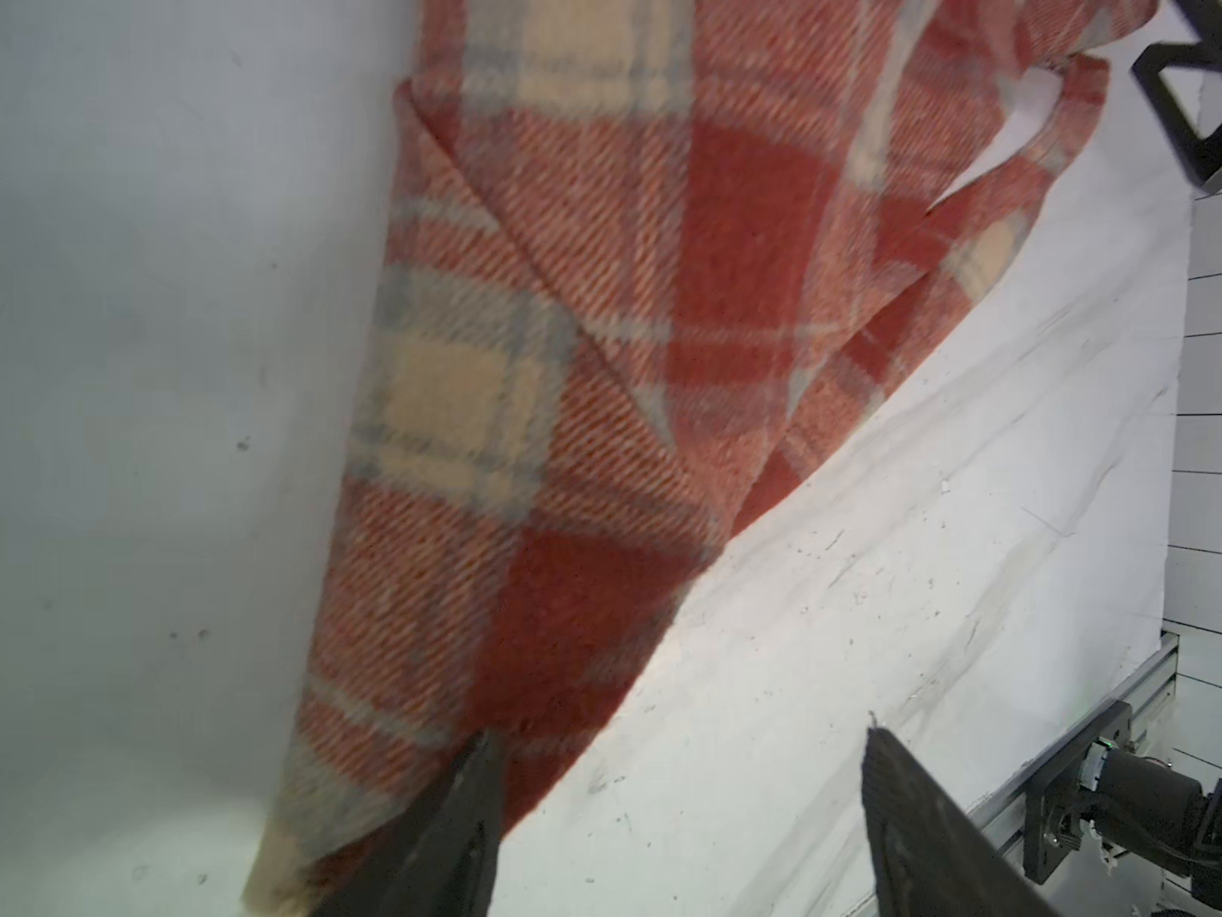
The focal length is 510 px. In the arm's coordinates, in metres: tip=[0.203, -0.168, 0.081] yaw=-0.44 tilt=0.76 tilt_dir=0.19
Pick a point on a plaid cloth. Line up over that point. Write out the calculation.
Plaid cloth: pixel (682, 265)
Spot straight below the gripper: (595, 695)
Offset right in the picture ≈ 0.012 m
Offset up in the picture ≈ 0.087 m
Picture right, in the arm's axes = (cos(yaw), sin(yaw)) = (cos(-0.44), sin(-0.44)) = (0.905, -0.426)
Picture up, in the arm's axes = (-sin(yaw), cos(yaw)) = (0.426, 0.905)
Move = offset right × picture right + offset up × picture up = 0.012 × (0.905, -0.426) + 0.087 × (0.426, 0.905) = (0.048, 0.074) m
Goal = tip + move = (0.203, -0.168) + (0.048, 0.074) = (0.251, -0.094) m
Length of the move = √(0.048² + 0.074²) = 0.088 m
Lined up already (within 0.02 m)? 0.088 ≥ 0.02, so no
